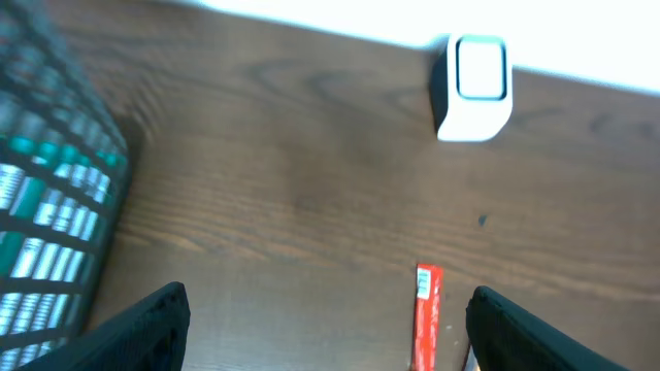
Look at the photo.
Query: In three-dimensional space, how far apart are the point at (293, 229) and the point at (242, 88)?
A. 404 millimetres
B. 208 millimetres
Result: B
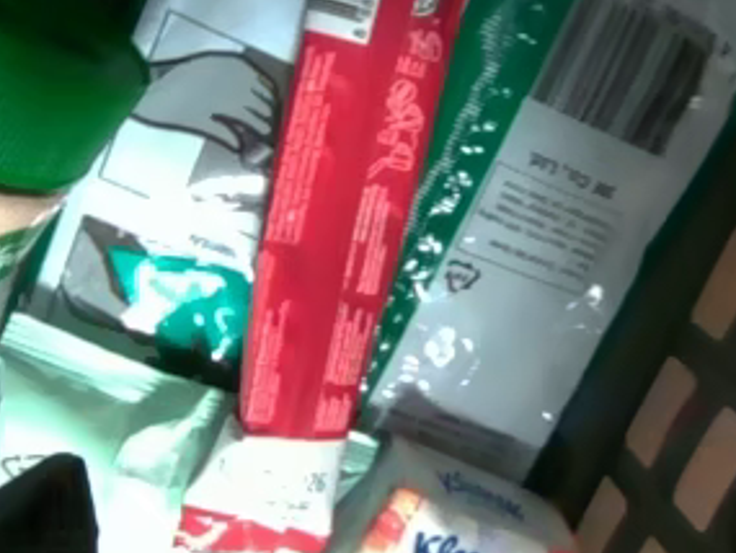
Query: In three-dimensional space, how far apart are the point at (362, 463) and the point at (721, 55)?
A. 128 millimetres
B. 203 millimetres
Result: A
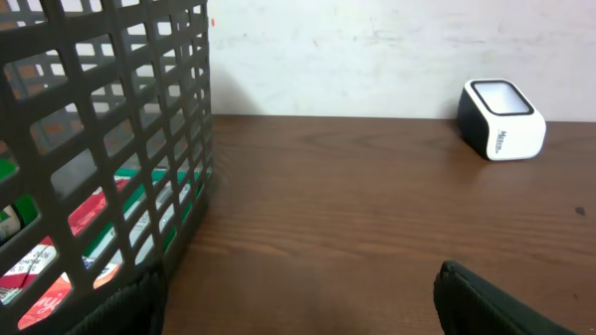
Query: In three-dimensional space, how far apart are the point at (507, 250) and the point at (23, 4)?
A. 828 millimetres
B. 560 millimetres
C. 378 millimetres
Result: B
